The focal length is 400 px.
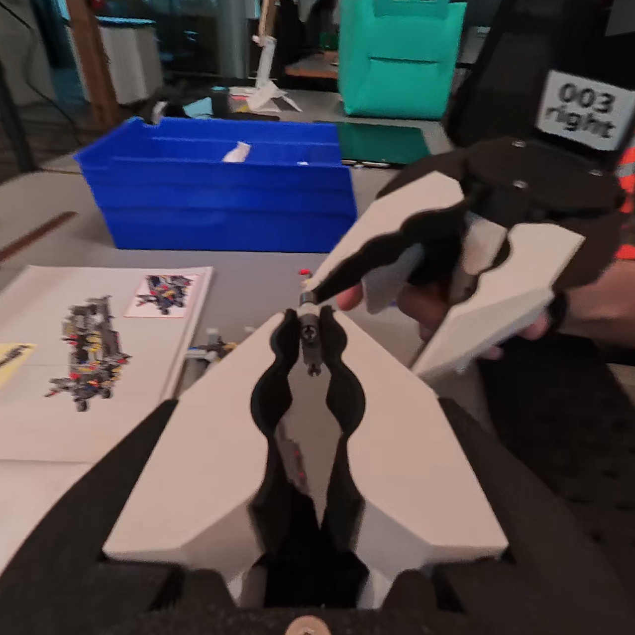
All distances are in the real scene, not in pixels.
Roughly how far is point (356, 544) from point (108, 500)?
0.148ft

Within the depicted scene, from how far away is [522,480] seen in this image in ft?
0.240

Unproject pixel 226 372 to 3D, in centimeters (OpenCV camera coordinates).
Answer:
(-2.4, 1.5, 10.3)

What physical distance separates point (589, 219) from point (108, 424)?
29.5 centimetres

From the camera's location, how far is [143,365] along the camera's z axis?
0.313 metres

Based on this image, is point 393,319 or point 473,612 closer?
point 473,612

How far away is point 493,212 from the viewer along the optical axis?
202mm

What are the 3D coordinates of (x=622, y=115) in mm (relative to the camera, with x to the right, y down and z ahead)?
(132, -85, 187)

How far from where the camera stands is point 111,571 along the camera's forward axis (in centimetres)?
5.6

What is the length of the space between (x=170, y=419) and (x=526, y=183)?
0.186 meters

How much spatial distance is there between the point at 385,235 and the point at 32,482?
228 mm

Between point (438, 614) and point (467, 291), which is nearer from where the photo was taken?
point (438, 614)

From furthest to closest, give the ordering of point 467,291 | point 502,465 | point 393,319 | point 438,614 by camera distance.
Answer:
point 393,319 → point 467,291 → point 502,465 → point 438,614

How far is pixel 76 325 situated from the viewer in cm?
35.4

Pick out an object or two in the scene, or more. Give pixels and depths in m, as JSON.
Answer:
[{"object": "blue bin", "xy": [219, 191], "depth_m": 0.445}, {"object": "open instruction booklet", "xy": [69, 351], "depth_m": 0.325}]

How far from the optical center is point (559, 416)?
26.5 centimetres

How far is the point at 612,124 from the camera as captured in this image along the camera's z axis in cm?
19.2

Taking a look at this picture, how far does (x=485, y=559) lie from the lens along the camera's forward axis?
0.195 ft
